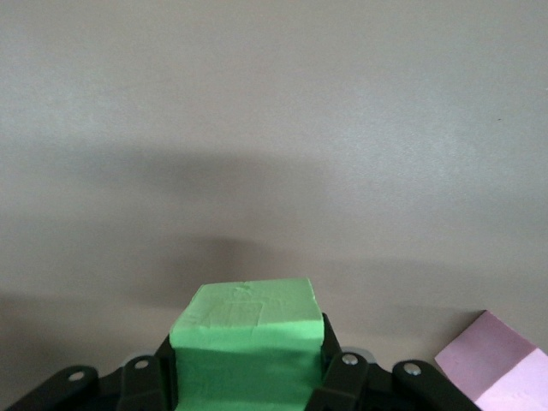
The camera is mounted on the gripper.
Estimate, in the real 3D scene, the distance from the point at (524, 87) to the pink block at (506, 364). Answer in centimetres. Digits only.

20.5

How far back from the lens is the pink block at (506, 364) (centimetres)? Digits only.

23.1

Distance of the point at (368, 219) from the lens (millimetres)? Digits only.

273

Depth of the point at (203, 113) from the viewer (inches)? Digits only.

10.5

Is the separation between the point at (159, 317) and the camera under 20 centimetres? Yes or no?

no

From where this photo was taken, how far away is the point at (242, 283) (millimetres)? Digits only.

164

